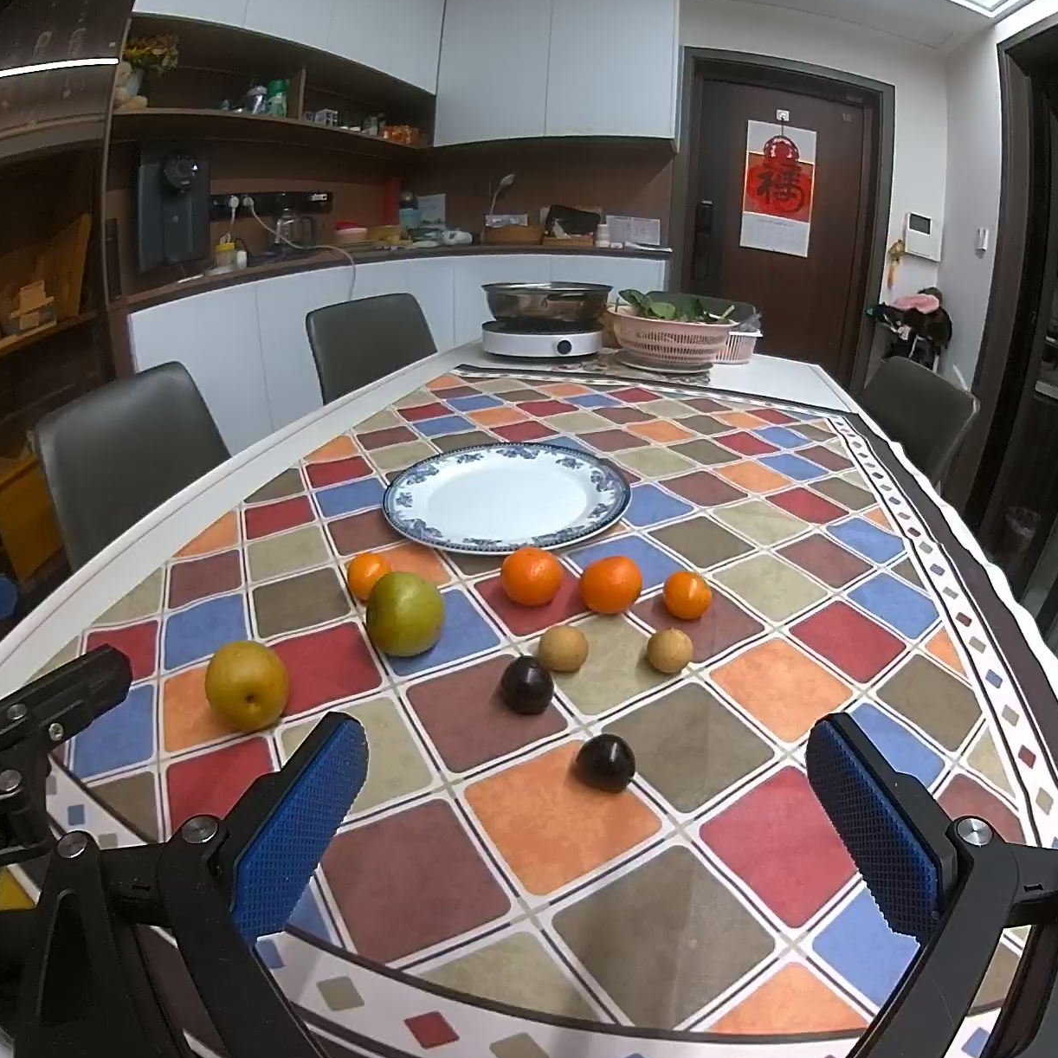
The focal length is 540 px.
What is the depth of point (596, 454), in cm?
57.6
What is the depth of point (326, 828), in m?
0.085
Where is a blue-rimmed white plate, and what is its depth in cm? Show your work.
Location: (597, 485)
Endpoints: (383, 500), (630, 500)
Size in the image = 630 - 383 = 247 px
True size ≈ 21.6 cm
Depth = focal length × true size / size in the image = 540 × 21.6 / 247 = 47.2 cm
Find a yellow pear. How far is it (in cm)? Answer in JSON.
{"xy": [246, 684], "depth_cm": 22.1}
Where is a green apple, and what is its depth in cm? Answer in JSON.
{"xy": [403, 614], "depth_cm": 27.6}
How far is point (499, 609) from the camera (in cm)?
34.4
